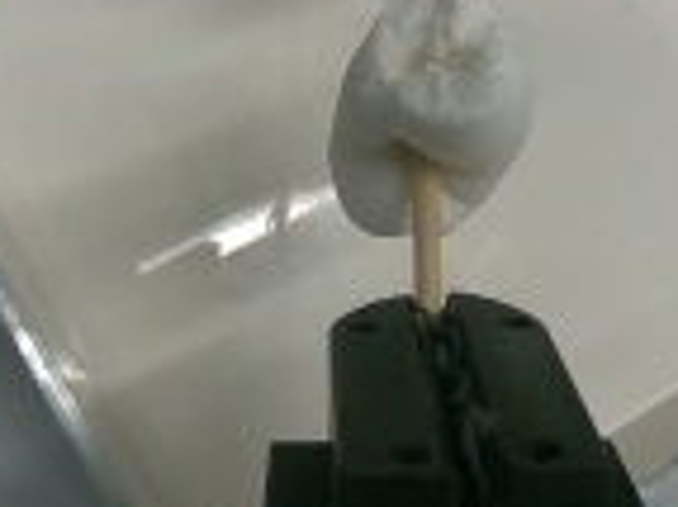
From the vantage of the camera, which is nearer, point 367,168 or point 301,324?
point 367,168

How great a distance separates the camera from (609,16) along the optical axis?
0.193 meters

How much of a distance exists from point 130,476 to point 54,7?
0.260ft

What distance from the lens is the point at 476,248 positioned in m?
0.161

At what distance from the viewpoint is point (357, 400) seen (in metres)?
0.089

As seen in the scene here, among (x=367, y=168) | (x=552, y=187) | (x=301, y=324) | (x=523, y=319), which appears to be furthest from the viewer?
(x=552, y=187)

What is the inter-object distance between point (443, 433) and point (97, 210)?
79 millimetres

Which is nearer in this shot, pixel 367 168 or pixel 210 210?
pixel 367 168

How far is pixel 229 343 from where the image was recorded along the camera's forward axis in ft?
0.472

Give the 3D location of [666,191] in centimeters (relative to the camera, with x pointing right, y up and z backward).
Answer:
(5.5, 1.0, -17.6)

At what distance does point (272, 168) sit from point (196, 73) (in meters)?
0.020

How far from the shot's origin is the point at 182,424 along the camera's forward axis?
13.6cm

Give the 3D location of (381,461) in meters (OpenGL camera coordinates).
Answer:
(0.003, -0.016, -0.079)

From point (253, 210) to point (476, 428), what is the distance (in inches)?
3.01

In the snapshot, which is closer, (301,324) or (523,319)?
(523,319)

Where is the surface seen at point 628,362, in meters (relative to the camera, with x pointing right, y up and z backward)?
(0.045, -0.017, -0.158)

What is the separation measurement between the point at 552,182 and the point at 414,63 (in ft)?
0.222

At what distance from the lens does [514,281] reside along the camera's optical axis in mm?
160

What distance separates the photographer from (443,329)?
0.352 ft

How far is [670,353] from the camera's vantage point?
161 mm

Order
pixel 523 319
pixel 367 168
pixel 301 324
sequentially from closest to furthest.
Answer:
pixel 523 319 → pixel 367 168 → pixel 301 324

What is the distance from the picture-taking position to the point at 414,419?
0.283 ft
